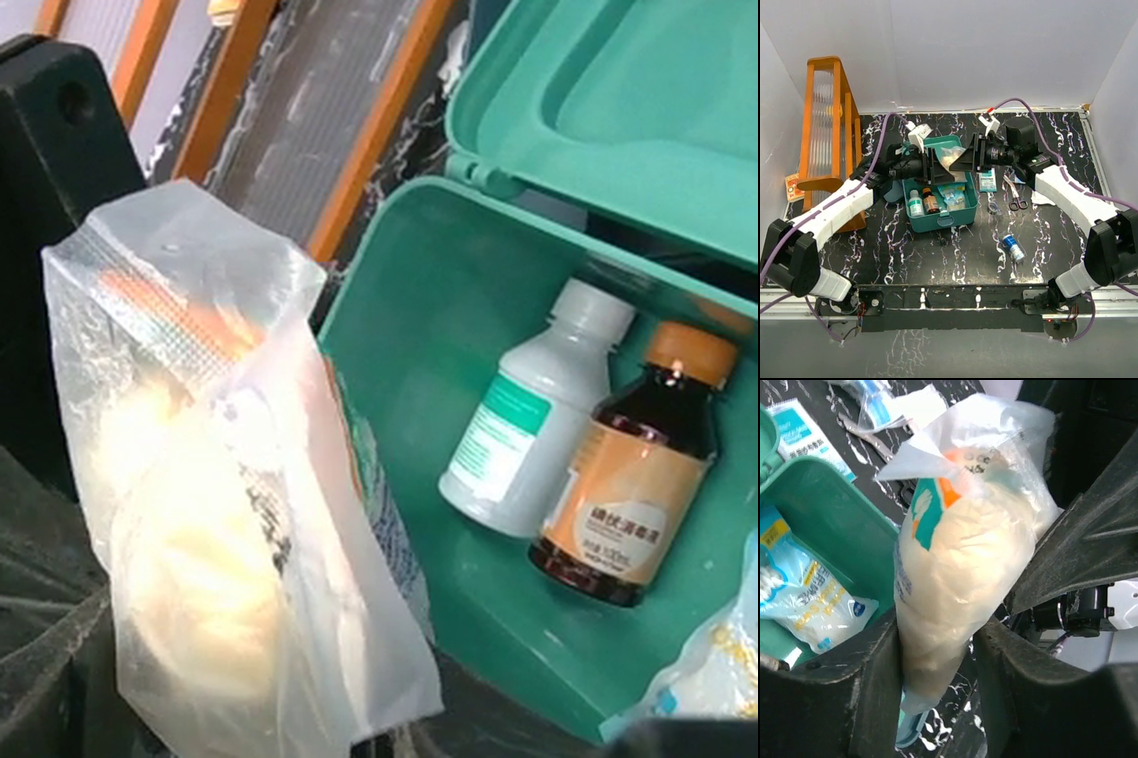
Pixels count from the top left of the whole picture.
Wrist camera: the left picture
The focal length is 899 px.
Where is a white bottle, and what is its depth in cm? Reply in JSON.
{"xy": [531, 435], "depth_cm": 34.1}
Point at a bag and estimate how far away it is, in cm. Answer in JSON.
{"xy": [223, 572], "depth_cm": 10.2}
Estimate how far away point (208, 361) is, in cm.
10.4
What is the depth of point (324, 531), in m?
0.091
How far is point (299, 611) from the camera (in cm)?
9.5
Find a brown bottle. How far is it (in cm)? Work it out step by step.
Position in the image: (626, 492)
Edges: (586, 435), (699, 488)
Size in pixels = sqrt((699 - 586)^2 + (488 - 435)^2) = 125 px
True size: about 4.2 cm
Depth = focal length * true size / size in pixels = 899 * 4.2 / 125 = 30.2 cm
